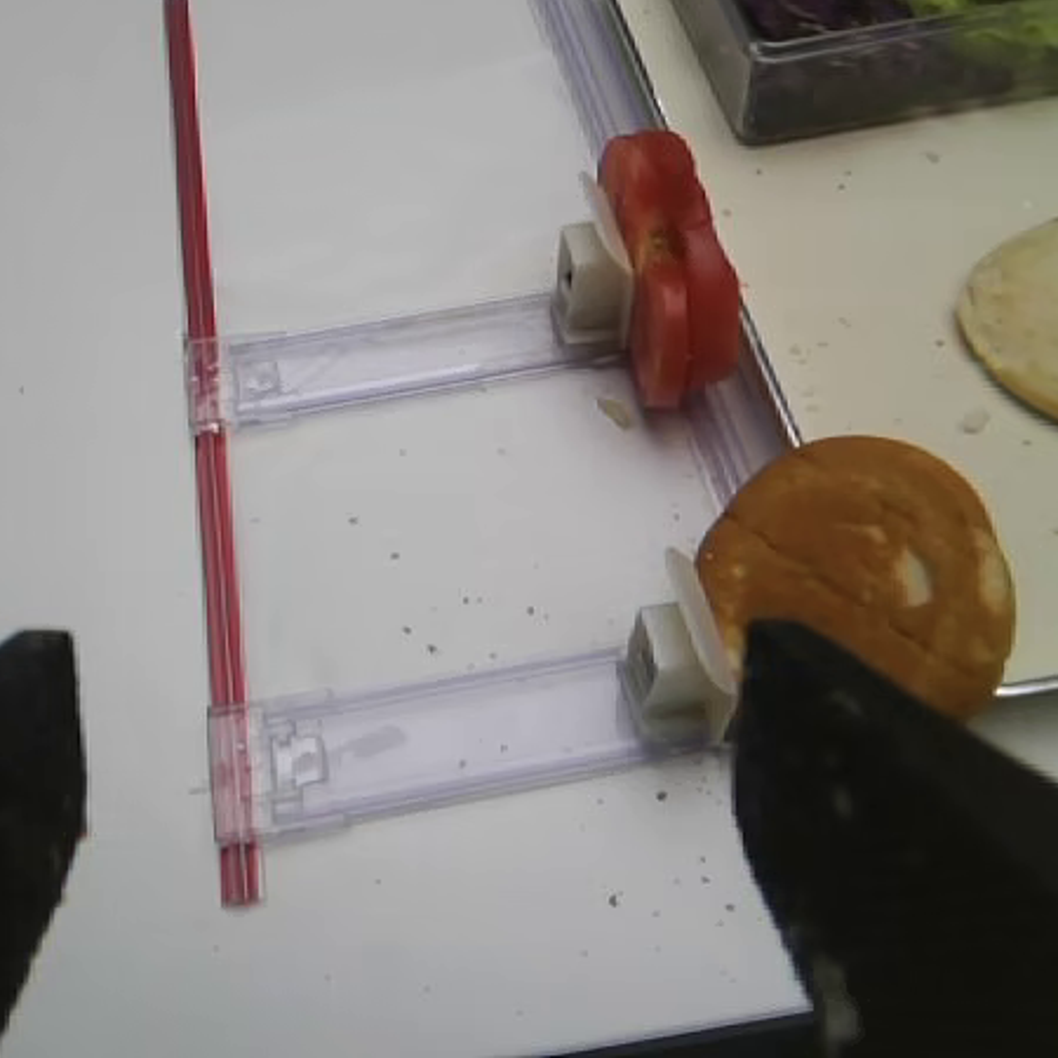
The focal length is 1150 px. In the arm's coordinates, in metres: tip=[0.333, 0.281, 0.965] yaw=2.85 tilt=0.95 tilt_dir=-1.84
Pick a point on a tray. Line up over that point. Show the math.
Tray: at (856, 233)
Going straight down, the gripper lands at: (433, 995)
Error right in the picture ≈ 0.162 m
Error up in the picture ≈ 0.249 m
Picture right, in the arm's axes = (cos(yaw), sin(yaw)) = (cos(2.85), sin(2.85)) = (-0.958, 0.287)
Picture up, in the arm's axes = (-sin(yaw), cos(yaw)) = (-0.287, -0.958)
Move = error right · picture right + error up · picture up = 0.162 · (-0.958, 0.287) + 0.249 · (-0.287, -0.958) = (-0.227, -0.192) m
New position = tip + move = (0.333, 0.281) + (-0.227, -0.192) = (0.106, 0.089) m
Distance to move = √((-0.227)² + (-0.192)²) = 0.297 m
Lined up before the move (within 0.02 m)? 0.297 ≥ 0.02, so no
